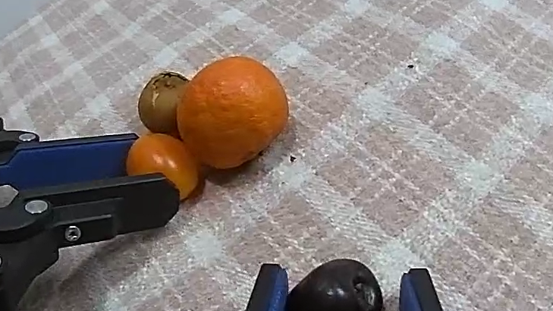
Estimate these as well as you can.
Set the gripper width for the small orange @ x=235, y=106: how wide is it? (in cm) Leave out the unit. 3.8
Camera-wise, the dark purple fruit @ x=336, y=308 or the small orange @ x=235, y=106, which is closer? dark purple fruit
